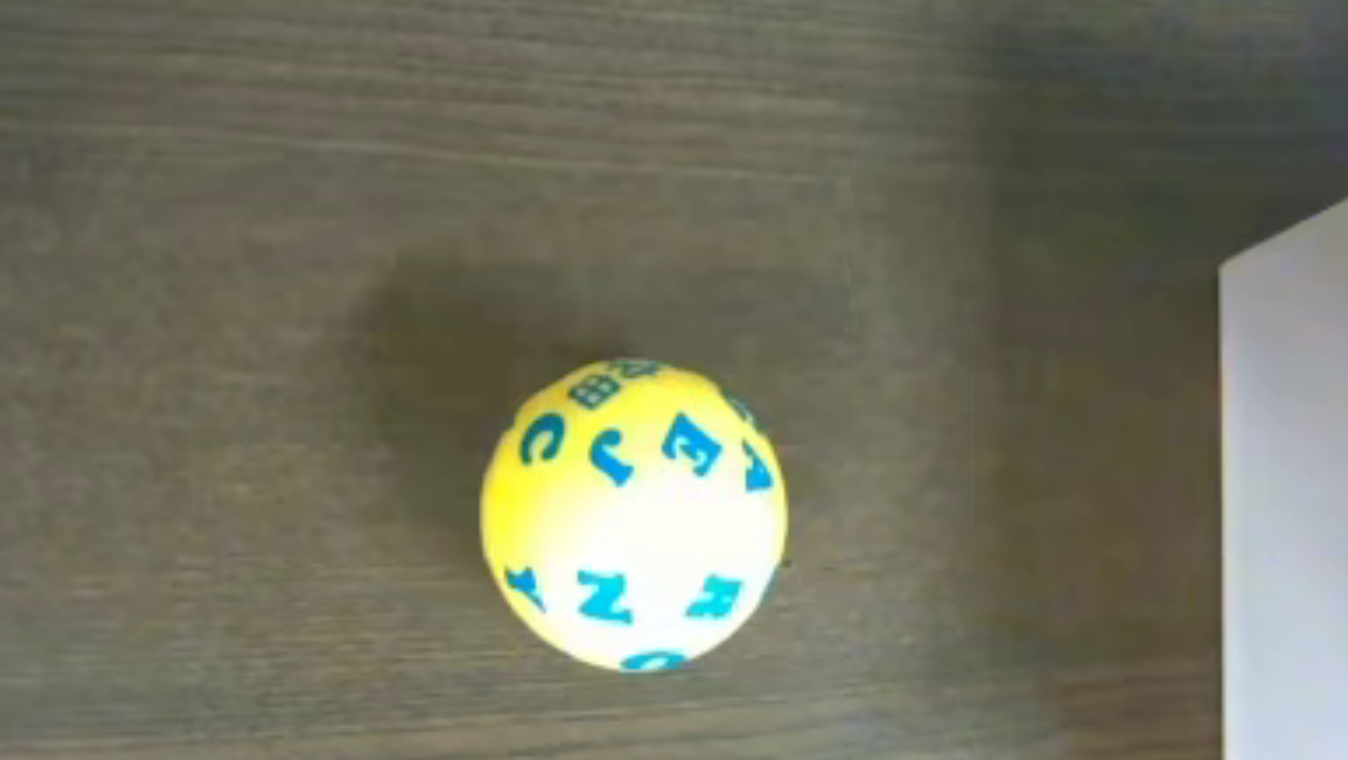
Does the yellow ball at (631, 495) fit in 4 cm of space side to side? (Y/N)
=> N
How far away does the yellow ball at (631, 495) sit from the point where this was shot?
=> about 22.0 cm
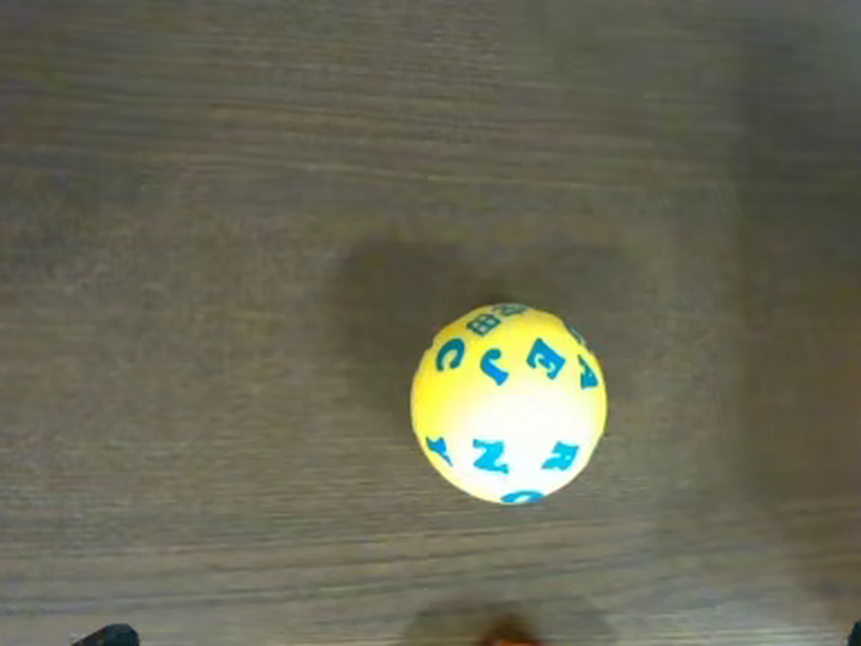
How far away does the yellow ball at (507, 391) sit from the point where this was shot?
=> about 22.0 cm
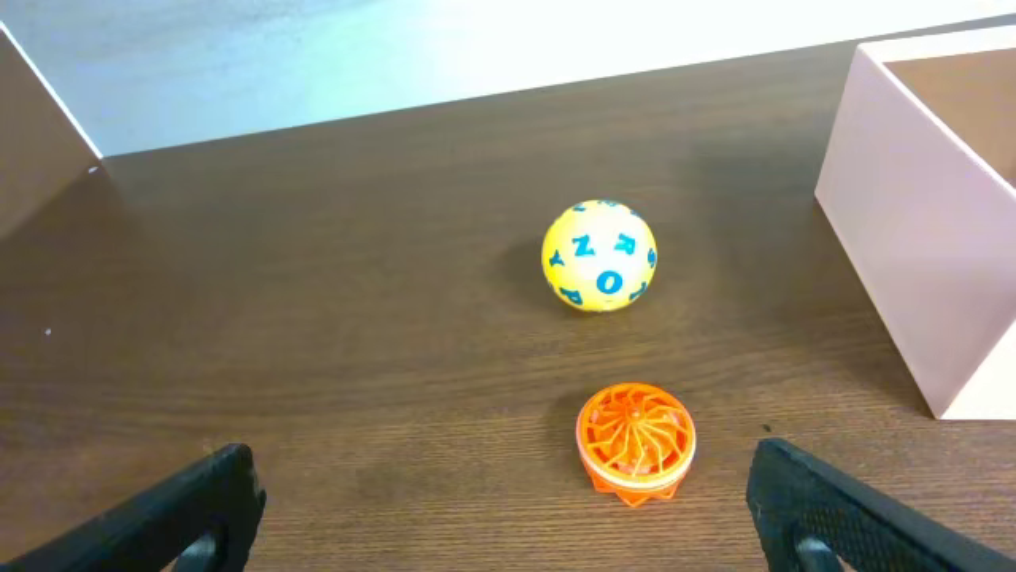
How far away does the yellow ball at (597, 240) sit from the point where this was shot?
=> about 27.4 cm
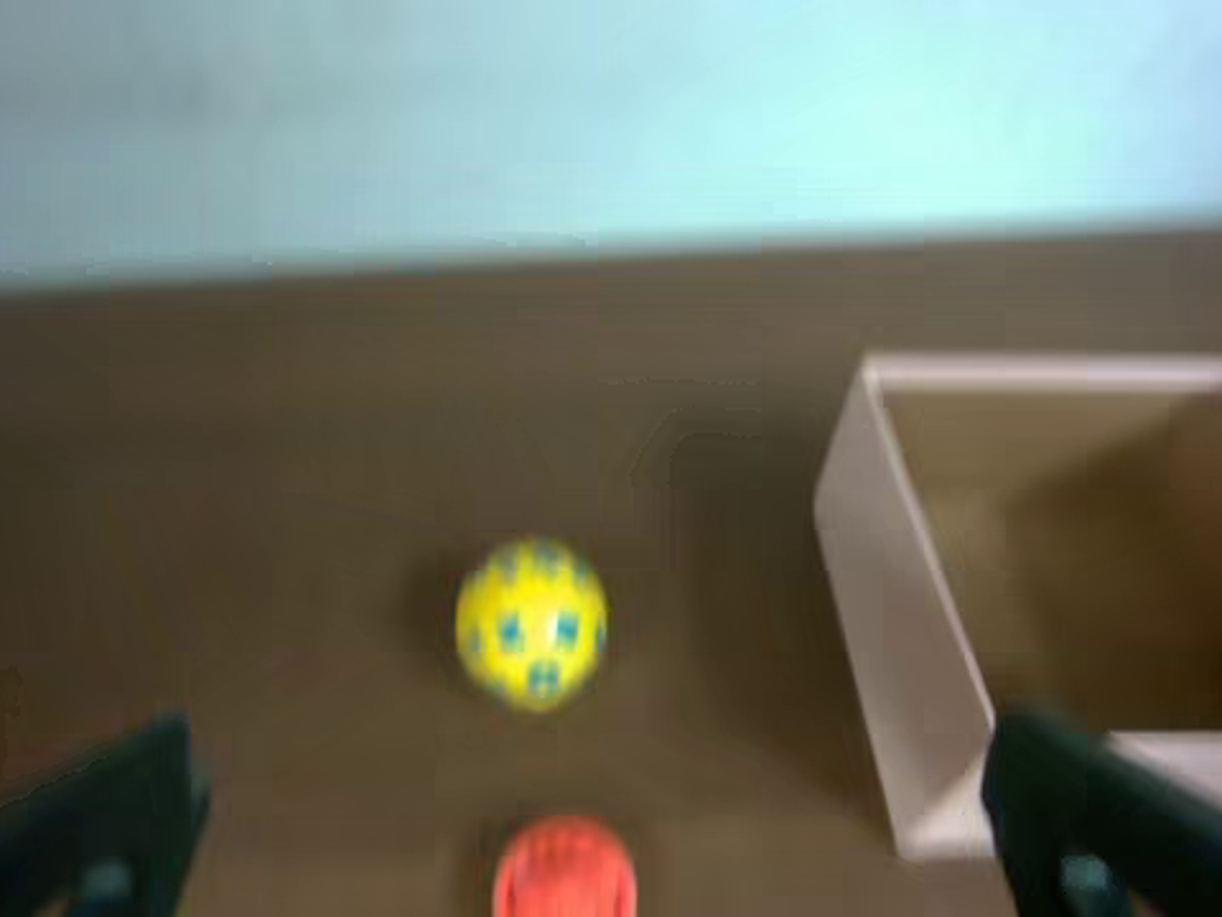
How far away does the yellow ball at (533, 615) sit from the point where this was shot?
=> about 33.5 cm
